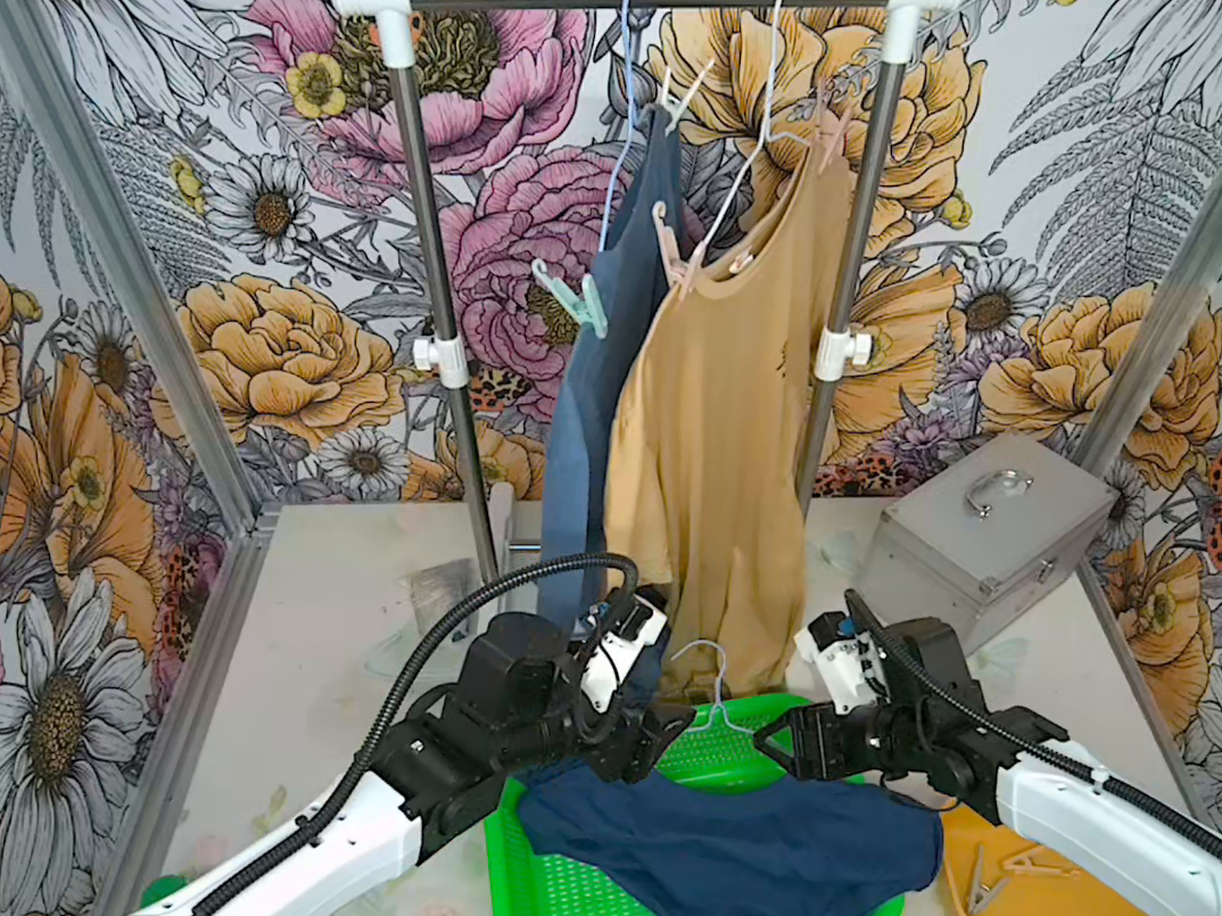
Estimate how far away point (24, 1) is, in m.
0.776
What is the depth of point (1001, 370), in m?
1.109
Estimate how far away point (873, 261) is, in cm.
99.5
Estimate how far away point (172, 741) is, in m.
1.039
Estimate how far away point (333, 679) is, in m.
1.043
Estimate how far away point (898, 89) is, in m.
0.650
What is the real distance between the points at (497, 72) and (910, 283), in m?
0.512
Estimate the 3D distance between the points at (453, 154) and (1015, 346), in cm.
71.0
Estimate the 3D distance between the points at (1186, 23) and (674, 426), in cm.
63.4
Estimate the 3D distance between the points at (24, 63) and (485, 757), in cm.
78.0
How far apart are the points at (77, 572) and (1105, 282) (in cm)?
119.0
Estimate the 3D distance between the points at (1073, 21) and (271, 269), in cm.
86.4
